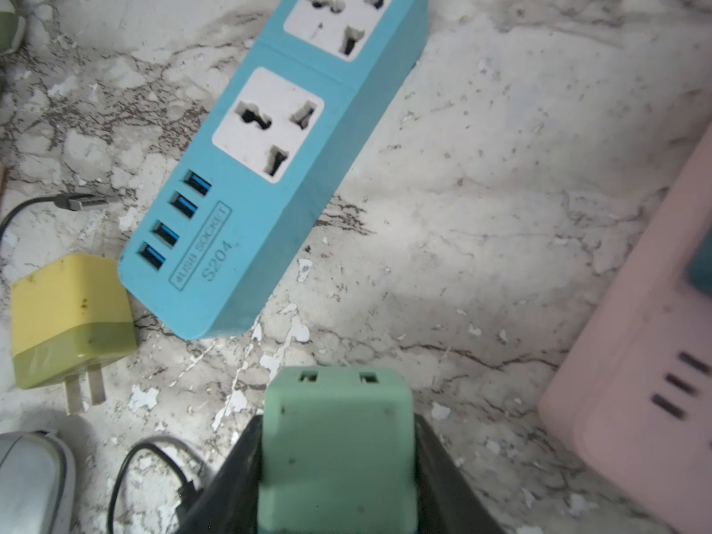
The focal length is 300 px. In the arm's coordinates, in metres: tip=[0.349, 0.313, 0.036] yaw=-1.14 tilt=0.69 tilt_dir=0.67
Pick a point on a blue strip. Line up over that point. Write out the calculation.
Blue strip: pixel (271, 185)
Spot straight below the gripper: (331, 435)
Offset right in the picture ≈ -0.020 m
Offset up in the picture ≈ 0.078 m
Picture right, in the arm's axes = (cos(yaw), sin(yaw)) = (cos(-1.14), sin(-1.14)) = (0.418, -0.909)
Picture up, in the arm's axes = (-sin(yaw), cos(yaw)) = (0.909, 0.418)
Move = offset right * picture right + offset up * picture up = -0.020 * (0.418, -0.909) + 0.078 * (0.909, 0.418) = (0.063, 0.051) m
New position = tip + move = (0.349, 0.313) + (0.063, 0.051) = (0.412, 0.364) m
Distance to move = sqrt(0.063^2 + 0.051^2) = 0.081 m
Already lined up (within 0.02 m)? 0.081 >= 0.02, so no
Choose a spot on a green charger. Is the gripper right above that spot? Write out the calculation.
Green charger: pixel (337, 466)
Spot straight below the gripper: (331, 435)
Offset right in the picture ≈ 0.005 m
Offset up in the picture ≈ 0.000 m
Picture right, in the arm's axes = (cos(yaw), sin(yaw)) = (cos(-1.14), sin(-1.14)) = (0.418, -0.909)
Picture up, in the arm's axes = (-sin(yaw), cos(yaw)) = (0.909, 0.418)
Move = offset right * picture right + offset up * picture up = 0.005 * (0.418, -0.909) + 0.000 * (0.909, 0.418) = (0.002, -0.005) m
New position = tip + move = (0.349, 0.313) + (0.002, -0.005) = (0.351, 0.308) m
Distance to move = sqrt(0.002^2 + (-0.005)^2) = 0.005 m
Lined up (within 0.02 m)? 0.005 < 0.02, so yes
